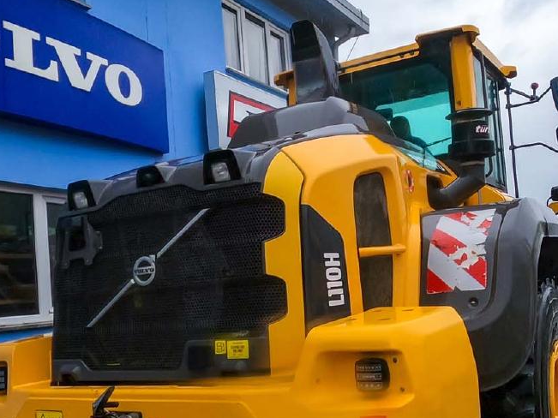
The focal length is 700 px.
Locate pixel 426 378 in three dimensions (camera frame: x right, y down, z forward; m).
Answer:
(0.46, 0.53, 2.13)

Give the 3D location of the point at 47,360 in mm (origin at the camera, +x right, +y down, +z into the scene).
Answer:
(-1015, 675, 3159)

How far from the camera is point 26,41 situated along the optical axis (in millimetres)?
5325

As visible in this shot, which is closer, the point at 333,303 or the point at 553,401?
the point at 333,303

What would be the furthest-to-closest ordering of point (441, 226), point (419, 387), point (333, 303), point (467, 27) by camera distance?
point (467, 27) > point (441, 226) > point (333, 303) > point (419, 387)

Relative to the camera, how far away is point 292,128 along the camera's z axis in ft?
11.2

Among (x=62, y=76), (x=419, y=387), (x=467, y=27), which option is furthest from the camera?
(x=62, y=76)

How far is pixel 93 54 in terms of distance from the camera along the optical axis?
5919 millimetres

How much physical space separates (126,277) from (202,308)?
417mm

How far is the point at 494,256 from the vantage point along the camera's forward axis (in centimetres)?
286

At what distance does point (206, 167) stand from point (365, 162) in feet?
2.09

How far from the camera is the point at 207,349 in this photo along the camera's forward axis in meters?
2.53

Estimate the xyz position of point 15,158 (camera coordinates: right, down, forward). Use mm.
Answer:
(-1857, -343, 5214)

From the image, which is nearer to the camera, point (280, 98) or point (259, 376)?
point (259, 376)

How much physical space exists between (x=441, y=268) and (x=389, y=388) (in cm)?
94

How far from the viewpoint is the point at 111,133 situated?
5.98 meters

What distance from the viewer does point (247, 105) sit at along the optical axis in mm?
7739

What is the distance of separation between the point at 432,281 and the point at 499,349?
0.40 metres

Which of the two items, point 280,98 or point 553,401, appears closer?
point 553,401

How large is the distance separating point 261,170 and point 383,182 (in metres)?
0.65

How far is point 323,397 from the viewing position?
2164 millimetres

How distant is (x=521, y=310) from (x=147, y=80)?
179 inches

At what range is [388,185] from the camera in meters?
2.98
